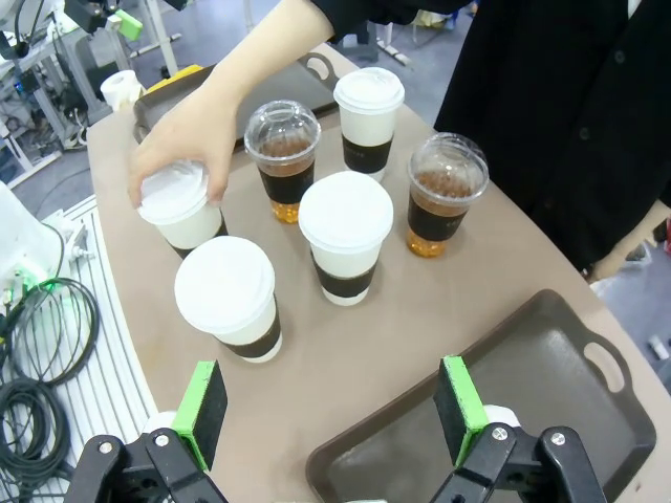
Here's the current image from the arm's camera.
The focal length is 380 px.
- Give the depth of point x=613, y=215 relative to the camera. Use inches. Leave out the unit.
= 18.1
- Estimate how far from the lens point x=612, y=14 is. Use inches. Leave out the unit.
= 10.8
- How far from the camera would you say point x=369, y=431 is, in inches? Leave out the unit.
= 15.2
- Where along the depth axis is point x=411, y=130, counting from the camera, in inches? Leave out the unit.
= 25.5
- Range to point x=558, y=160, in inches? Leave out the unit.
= 18.6
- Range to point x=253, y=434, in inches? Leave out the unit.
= 15.6
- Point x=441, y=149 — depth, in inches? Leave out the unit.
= 15.1
